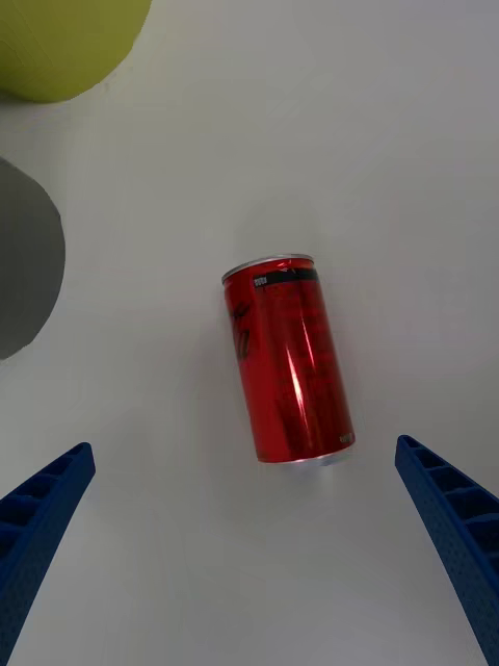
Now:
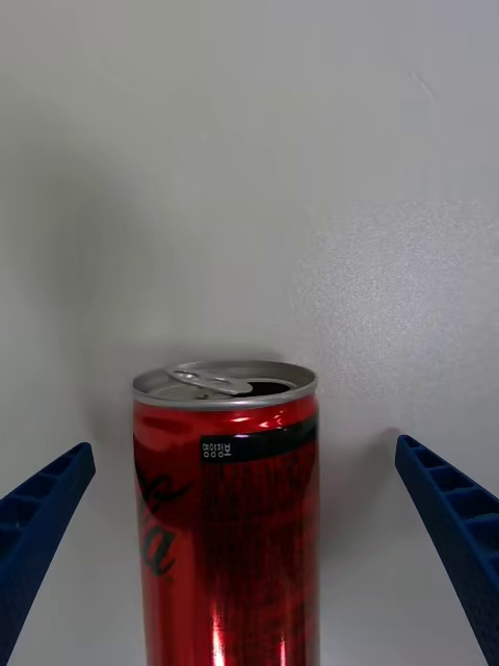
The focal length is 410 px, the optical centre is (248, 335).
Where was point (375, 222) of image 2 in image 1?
[335, 184]
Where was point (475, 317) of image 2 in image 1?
[405, 215]
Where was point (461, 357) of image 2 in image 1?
[404, 239]
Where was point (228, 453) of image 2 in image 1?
[265, 281]
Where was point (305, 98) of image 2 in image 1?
[284, 138]
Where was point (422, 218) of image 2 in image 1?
[359, 173]
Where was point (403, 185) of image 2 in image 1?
[345, 161]
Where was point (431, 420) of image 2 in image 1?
[397, 280]
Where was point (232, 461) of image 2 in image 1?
[268, 284]
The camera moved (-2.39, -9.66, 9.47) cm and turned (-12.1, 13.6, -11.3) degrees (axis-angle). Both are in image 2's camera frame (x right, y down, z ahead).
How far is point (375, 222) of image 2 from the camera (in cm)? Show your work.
Same point in image 1: (335, 184)
Lens distortion: small
Without the rotation = (335, 184) rotated by (12.1, -13.6, 11.3) degrees = (279, 95)
Parallax in y = 95 - 222 = -127 px
Pixels from centre = 95 - 335 = -240 px
Depth = (focal length · move down - pixels from centre · move ahead) / parallax = (410 · (-9.66) - (-240) · 9.47) / (-127) = (-3960.6 - (-2272.8)) / (-127) = -1687.8 / (-127) = 13.3 cm
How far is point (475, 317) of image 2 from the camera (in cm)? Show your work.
Same point in image 1: (405, 215)
Lens distortion: small
Without the rotation = (405, 215) rotated by (12.1, -13.6, 11.3) degrees = (338, 151)
Parallax in y = 151 - 317 = -166 px
Pixels from centre = 151 - 335 = -184 px
Depth = (focal length · move down - pixels from centre · move ahead) / parallax = (410 · (-9.66) - (-184) · 9.47) / (-166) = (-3960.6 - (-1742.48)) / (-166) = -2218.12 / (-166) = 13.4 cm
